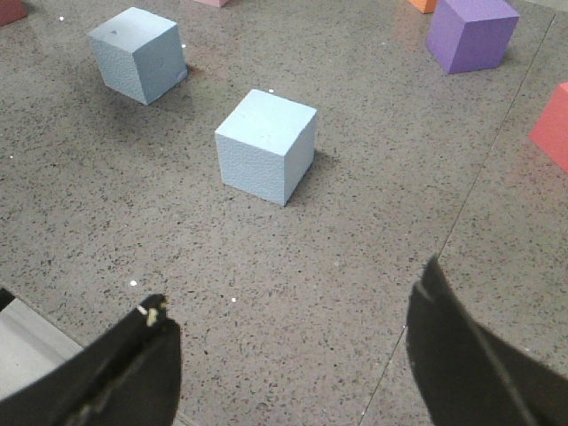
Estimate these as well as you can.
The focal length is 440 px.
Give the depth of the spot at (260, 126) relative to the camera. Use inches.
About 13.1 in from the camera.
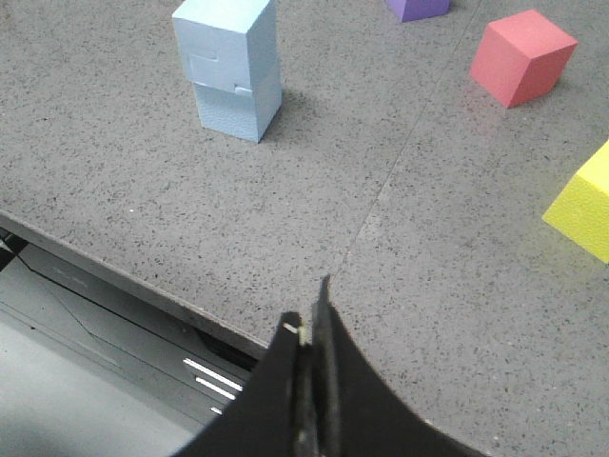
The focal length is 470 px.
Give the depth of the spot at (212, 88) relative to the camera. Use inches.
About 16.0 in from the camera.
